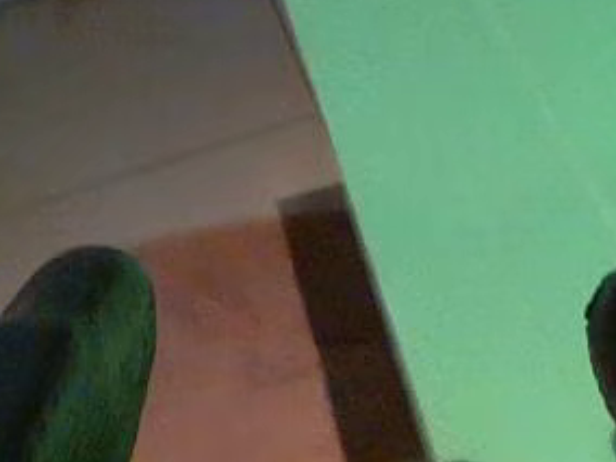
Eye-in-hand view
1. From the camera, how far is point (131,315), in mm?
Somewhere near 94 millimeters.
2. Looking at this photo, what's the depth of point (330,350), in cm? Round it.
90 centimeters, roughly.
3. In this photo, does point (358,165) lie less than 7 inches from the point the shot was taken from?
No
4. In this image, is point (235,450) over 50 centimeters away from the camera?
Yes
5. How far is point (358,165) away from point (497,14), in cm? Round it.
About 11 centimeters.
